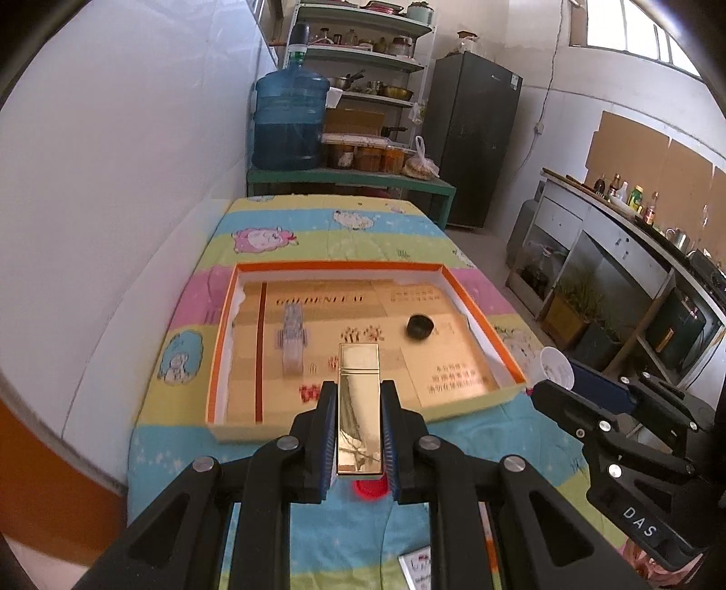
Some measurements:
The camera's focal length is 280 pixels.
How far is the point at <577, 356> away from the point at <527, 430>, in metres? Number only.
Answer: 1.219
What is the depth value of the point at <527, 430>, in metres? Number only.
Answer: 0.239
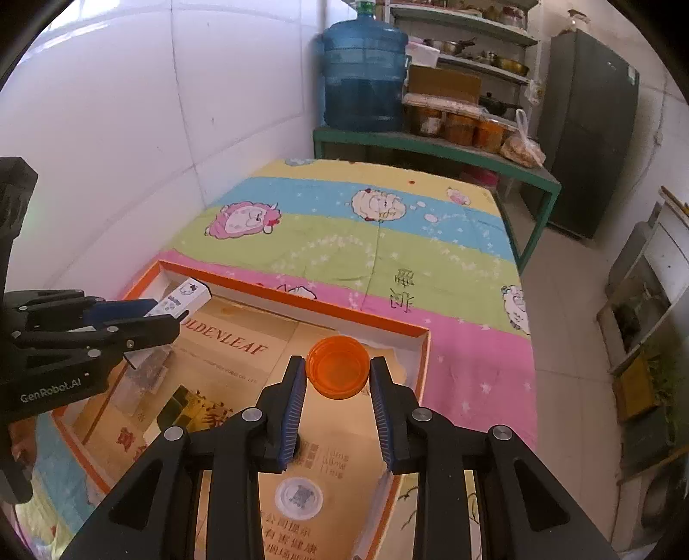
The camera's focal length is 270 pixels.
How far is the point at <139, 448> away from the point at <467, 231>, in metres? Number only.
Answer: 0.468
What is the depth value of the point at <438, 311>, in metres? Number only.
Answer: 0.253
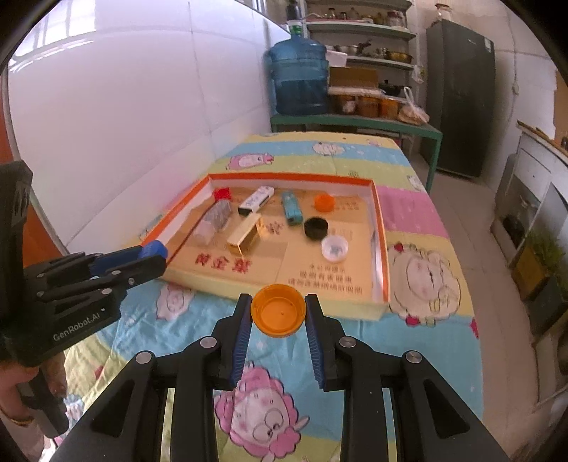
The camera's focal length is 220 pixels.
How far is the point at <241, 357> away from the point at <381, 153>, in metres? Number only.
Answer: 0.578
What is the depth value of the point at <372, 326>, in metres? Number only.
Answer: 0.183
